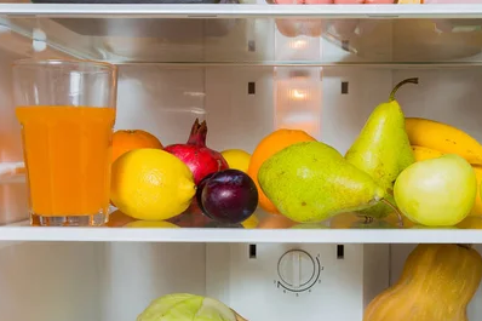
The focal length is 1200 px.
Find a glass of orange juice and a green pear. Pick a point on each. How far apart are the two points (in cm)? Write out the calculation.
Glass of orange juice: at (67, 138), depth ≈ 101.7 cm
Green pear: at (383, 148), depth ≈ 111.1 cm
Difference in the image plane ≈ 27.3 cm
Depth difference = 111.1 − 101.7 = 9.4 cm
Straight-line distance = √(difference in the image plane² + depth difference²) = √(27.3² + 9.4²) = 28.9 cm
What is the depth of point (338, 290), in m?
1.30
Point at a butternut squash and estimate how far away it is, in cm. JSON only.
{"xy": [426, 305], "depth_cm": 121.6}
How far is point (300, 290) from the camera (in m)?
1.31
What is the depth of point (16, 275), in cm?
110.2
